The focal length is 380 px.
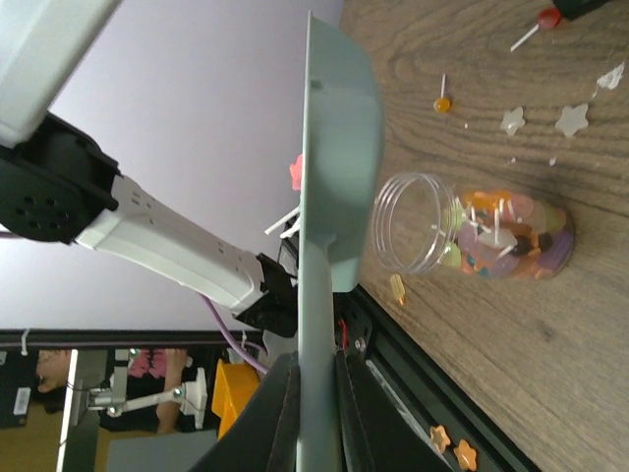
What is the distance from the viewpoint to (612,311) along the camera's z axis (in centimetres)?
22.9

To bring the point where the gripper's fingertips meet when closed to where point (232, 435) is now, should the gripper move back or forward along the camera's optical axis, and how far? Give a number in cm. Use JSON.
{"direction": "back", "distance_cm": 3.7}

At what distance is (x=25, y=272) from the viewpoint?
66.8cm

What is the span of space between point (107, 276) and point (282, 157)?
0.405 metres

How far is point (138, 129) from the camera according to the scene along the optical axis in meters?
0.654

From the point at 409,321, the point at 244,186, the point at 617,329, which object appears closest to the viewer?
the point at 617,329

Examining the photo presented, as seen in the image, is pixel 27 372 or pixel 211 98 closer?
pixel 211 98

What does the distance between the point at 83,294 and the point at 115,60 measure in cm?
42.4

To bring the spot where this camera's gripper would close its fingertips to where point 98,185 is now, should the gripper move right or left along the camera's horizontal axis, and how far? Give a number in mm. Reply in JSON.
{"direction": "left", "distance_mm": 190}

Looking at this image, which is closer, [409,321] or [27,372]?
[409,321]

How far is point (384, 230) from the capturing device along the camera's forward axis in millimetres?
257

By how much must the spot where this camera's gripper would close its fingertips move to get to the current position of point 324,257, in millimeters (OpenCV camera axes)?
(2, -28, 15)

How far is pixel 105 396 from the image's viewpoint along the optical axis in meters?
0.895

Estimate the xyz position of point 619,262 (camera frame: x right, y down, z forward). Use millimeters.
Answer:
(185, 16, 228)

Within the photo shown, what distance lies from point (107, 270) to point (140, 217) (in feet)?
1.445

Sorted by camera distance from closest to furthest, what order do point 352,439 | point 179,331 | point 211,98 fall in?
point 352,439
point 211,98
point 179,331

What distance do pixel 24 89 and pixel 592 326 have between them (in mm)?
400

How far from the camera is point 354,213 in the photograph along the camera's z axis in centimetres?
11.8

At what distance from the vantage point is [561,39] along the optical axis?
10.88 inches

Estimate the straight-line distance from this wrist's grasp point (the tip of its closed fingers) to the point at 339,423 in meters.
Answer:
0.019

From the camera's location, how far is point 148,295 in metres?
0.766

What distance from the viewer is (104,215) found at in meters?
0.328

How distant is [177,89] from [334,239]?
2.092ft

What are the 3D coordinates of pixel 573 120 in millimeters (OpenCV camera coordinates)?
(177, -78, 257)

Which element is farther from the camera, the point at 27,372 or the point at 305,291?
the point at 27,372

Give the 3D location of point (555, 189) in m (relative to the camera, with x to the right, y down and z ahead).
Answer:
(0.173, -0.033, 0.270)
